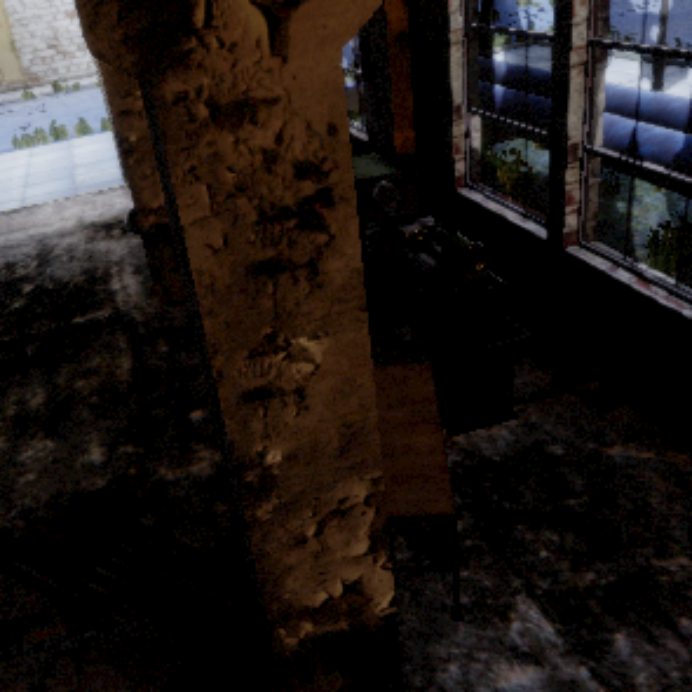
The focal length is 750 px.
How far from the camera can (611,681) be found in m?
4.04

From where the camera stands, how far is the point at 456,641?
170 inches

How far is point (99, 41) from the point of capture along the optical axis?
1911 mm

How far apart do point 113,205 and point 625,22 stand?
1757cm

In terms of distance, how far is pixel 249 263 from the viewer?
232cm

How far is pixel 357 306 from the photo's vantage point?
2.52 meters

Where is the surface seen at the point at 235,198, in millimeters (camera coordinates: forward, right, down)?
(2215, -335, -440)

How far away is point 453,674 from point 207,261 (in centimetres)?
293

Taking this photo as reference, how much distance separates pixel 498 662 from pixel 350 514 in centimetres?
185

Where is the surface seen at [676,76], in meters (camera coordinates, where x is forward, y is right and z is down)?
(16.25, 6.71, -5.55)

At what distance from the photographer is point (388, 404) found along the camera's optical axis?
16.5 feet

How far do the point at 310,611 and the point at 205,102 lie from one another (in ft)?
6.70

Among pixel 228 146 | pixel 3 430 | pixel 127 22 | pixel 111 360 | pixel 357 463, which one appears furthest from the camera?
pixel 111 360

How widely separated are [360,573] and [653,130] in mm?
7123

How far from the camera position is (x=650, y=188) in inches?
419

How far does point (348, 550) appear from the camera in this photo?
9.79 ft

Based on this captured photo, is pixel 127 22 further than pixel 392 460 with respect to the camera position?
No

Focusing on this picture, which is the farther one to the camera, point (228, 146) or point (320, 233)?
point (320, 233)

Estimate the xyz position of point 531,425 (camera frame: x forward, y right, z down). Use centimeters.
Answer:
(603, 142, 62)

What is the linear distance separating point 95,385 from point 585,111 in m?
4.99

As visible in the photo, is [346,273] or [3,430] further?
[3,430]

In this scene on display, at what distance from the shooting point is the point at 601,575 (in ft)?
15.3

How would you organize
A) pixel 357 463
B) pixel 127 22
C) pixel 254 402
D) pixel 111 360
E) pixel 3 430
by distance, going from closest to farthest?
pixel 127 22 → pixel 254 402 → pixel 357 463 → pixel 3 430 → pixel 111 360
